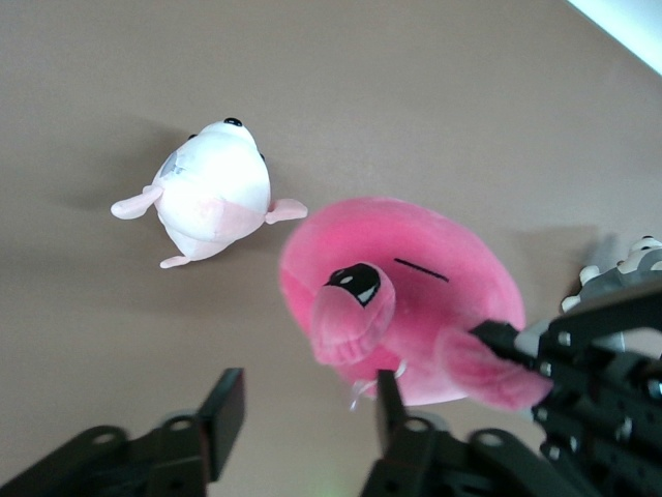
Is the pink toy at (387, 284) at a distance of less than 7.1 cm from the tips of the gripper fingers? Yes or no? no
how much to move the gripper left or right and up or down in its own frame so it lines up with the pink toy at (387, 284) right by 4.4 cm / up by 3.4 cm
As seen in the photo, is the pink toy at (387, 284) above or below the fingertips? above
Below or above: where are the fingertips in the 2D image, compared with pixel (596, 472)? above
